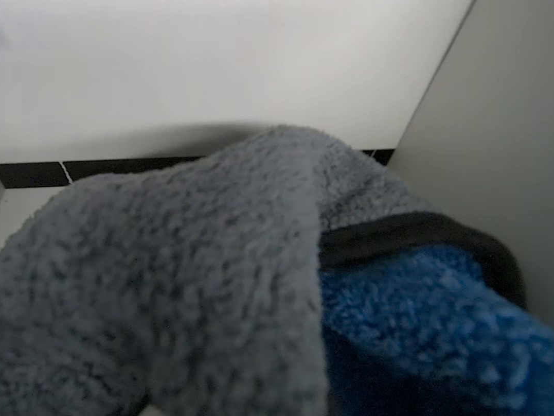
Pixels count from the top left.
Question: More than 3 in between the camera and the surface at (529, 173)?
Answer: Yes.

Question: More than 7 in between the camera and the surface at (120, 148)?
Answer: No.

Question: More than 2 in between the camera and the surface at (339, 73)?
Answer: Yes.

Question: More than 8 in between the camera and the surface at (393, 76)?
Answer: No.

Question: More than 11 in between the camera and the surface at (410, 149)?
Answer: No.

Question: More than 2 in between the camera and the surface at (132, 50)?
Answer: Yes.

